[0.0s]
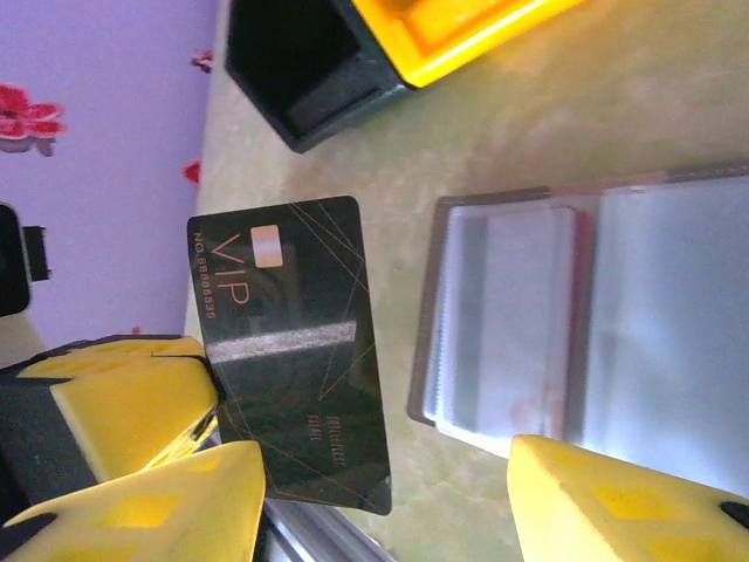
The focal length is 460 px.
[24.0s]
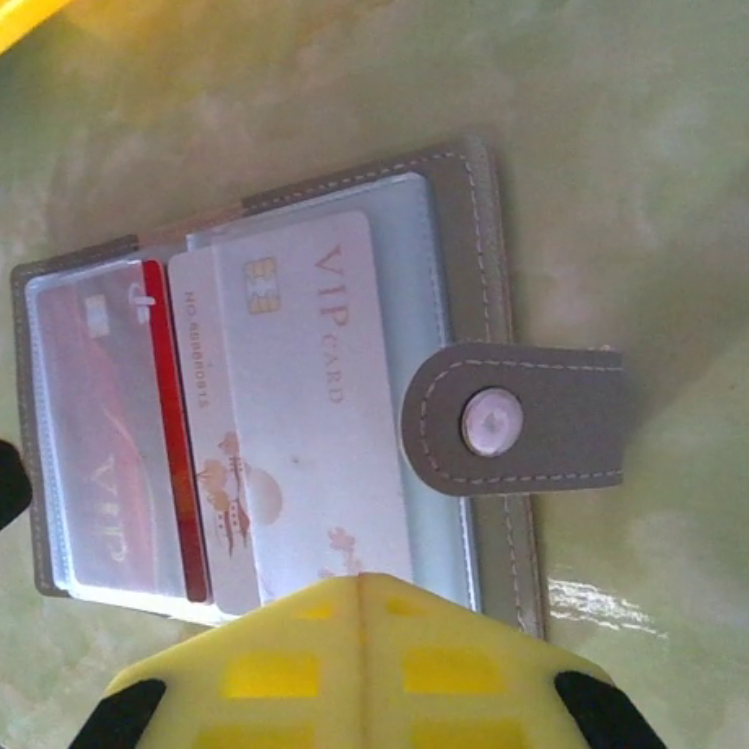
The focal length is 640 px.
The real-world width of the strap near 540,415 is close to 22 millimetres.
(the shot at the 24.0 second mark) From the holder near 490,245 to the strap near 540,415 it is 36 millimetres.
